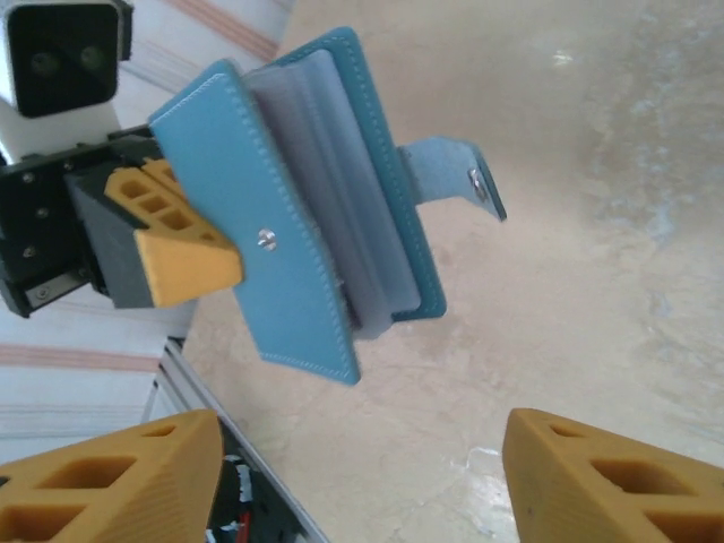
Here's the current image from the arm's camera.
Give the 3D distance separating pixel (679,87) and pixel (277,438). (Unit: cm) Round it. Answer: It comes to 43 cm.
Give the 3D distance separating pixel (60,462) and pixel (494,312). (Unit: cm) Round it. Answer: It comes to 27 cm.
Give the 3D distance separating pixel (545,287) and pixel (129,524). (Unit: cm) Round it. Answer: It comes to 26 cm.
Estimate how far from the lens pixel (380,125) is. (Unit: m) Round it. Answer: That's 0.14 m.
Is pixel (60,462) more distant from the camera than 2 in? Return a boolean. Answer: True
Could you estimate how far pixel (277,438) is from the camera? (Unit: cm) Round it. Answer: I'd say 45 cm.
